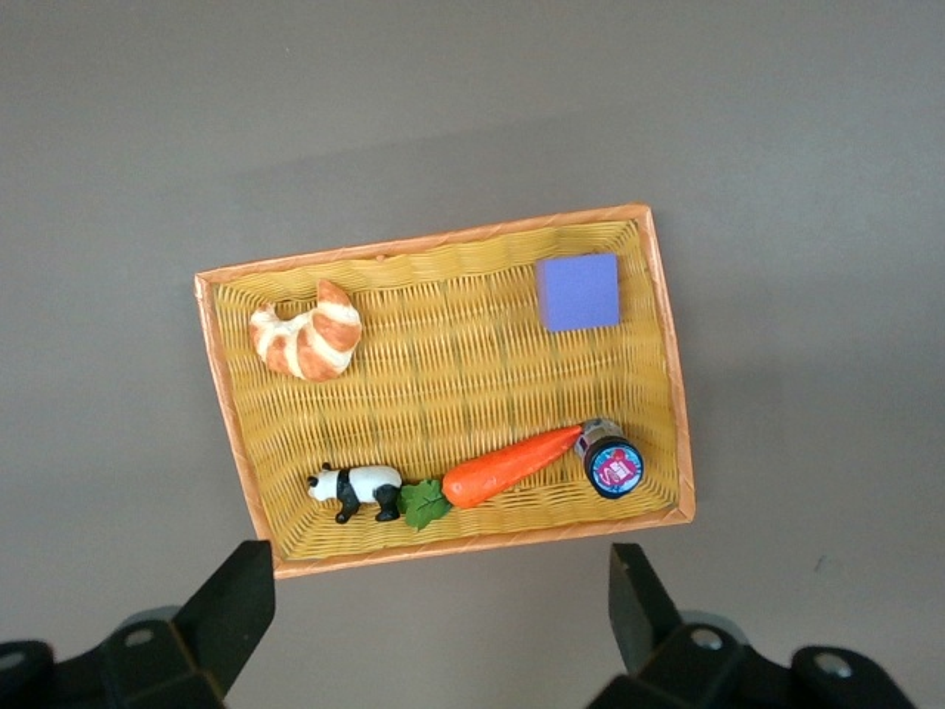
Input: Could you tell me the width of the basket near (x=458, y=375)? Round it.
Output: About 11 inches
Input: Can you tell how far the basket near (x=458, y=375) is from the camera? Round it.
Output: About 22 inches
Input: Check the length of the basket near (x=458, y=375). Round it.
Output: About 15 inches
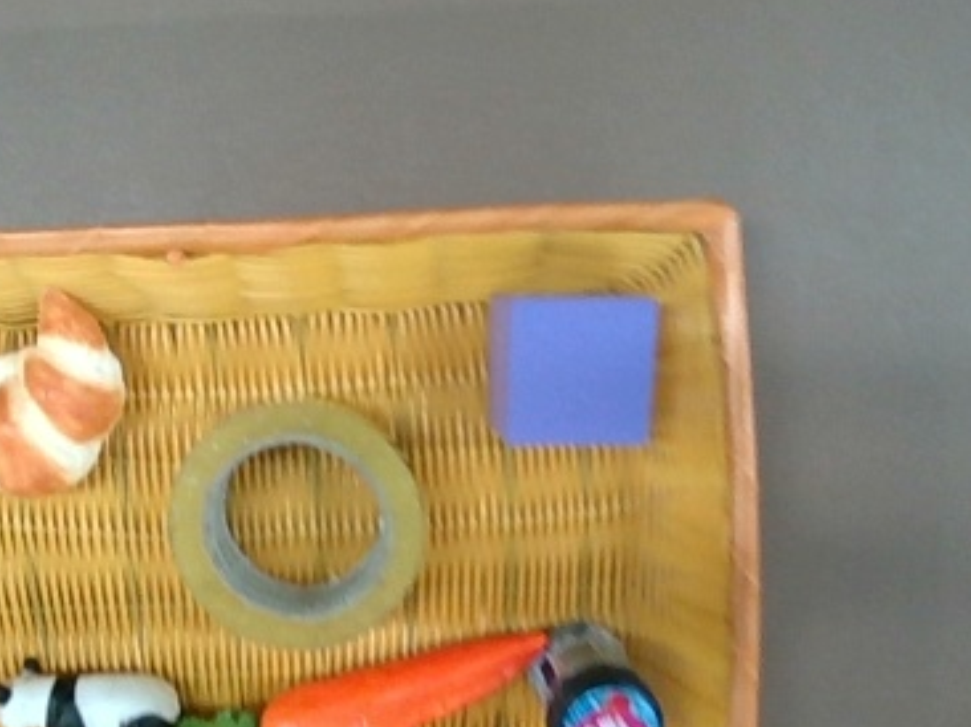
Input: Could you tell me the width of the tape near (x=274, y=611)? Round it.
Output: About 4 inches
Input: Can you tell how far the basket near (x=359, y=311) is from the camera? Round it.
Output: About 19 inches
